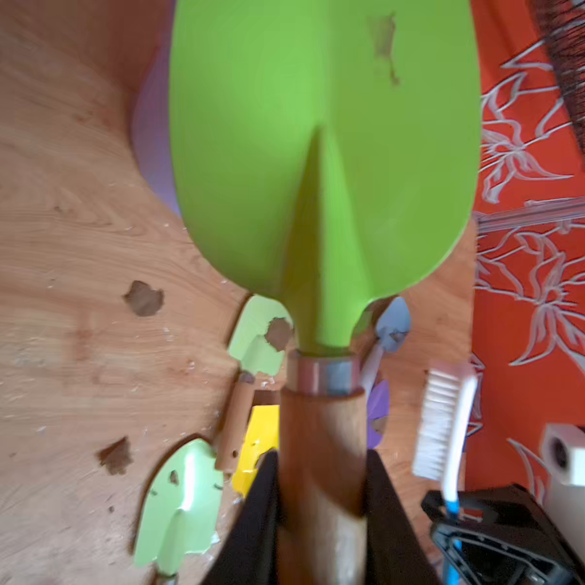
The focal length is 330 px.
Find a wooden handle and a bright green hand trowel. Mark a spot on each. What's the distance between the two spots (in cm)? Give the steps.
Wooden handle: pixel (322, 423), depth ~ 7.1 cm
Bright green hand trowel: pixel (185, 490), depth ~ 31.7 cm
Gap across the image ~ 20.4 cm
Depth gap = 31.7 - 7.1 = 24.6 cm
Straight-line distance = sqrt(gap across the image**2 + depth gap**2) = sqrt(20.4**2 + 24.6**2) = 32.0 cm
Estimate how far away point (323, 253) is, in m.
0.078
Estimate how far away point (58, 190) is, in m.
0.261
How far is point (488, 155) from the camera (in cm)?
67.7
